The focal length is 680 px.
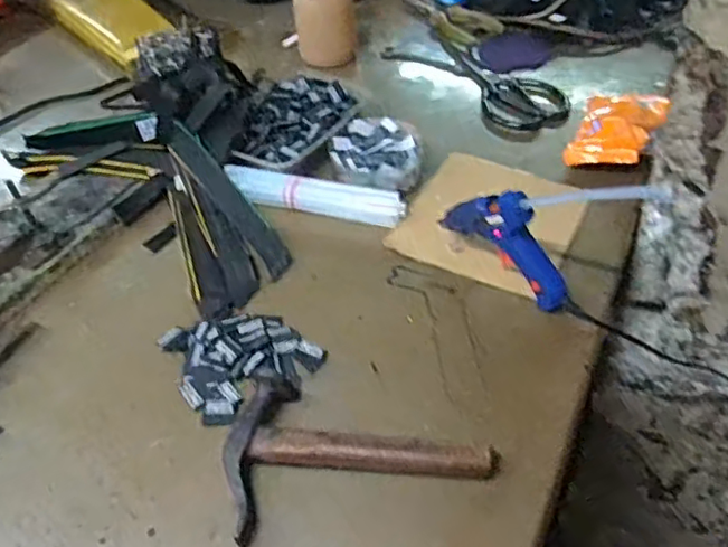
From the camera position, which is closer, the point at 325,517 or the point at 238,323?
the point at 325,517

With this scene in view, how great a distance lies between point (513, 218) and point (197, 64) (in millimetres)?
376

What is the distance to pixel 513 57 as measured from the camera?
3.003 feet

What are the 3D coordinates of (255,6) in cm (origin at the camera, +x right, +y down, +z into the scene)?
(-16.6, -41.5, 104.9)

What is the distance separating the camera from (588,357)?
0.54 m

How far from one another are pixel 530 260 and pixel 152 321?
330 millimetres

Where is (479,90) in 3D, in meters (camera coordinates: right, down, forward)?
(0.143, -0.227, 0.817)

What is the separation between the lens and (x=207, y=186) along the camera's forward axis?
2.259 feet

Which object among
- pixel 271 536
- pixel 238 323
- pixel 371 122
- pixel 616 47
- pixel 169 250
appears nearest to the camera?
pixel 271 536

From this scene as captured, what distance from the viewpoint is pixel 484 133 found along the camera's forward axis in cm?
77.4

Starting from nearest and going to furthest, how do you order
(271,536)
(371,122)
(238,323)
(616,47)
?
1. (271,536)
2. (238,323)
3. (371,122)
4. (616,47)

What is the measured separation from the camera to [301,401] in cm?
53.9

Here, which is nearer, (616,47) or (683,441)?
(683,441)

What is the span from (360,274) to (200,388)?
17.2 cm

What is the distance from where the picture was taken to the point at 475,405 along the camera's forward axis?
0.52 m

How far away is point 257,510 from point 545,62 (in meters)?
0.69

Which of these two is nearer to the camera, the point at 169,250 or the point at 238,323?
the point at 238,323

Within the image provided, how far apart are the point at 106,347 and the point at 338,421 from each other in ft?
0.71

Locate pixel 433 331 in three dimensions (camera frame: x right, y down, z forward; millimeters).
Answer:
(60, 49, 574)

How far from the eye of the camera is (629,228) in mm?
657

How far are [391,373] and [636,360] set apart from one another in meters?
0.29

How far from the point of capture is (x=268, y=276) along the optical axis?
63.4 centimetres

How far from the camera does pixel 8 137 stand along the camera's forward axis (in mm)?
813
